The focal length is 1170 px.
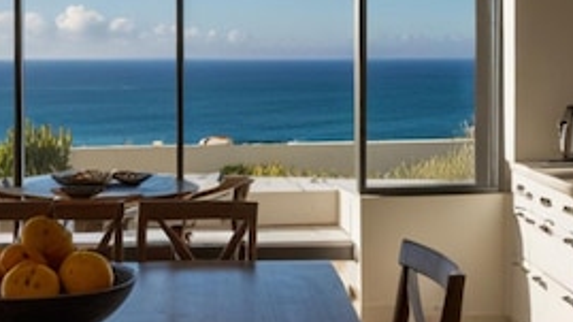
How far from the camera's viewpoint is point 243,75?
766cm

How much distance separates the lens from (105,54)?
653cm

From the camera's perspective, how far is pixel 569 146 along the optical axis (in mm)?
6055

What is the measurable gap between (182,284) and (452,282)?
0.97 metres

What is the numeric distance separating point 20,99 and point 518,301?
2.89 metres

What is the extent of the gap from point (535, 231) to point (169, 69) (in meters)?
2.26

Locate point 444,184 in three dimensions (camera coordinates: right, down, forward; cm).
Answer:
(88, 13, 646)

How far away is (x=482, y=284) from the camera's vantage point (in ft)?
20.7

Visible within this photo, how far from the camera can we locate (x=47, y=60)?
6.48 meters

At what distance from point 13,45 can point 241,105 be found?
1279 millimetres

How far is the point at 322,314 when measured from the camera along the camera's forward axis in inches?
106

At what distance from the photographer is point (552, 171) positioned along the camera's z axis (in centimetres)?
556

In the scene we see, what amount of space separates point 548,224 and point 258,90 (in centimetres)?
316

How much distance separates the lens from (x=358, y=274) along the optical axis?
249 inches

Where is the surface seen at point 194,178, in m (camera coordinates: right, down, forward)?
(-0.51, 0.10, 6.66)

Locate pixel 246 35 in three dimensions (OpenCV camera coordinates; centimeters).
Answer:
(-24, -74, 693)

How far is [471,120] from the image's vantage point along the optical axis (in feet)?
21.4

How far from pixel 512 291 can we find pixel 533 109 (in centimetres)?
98
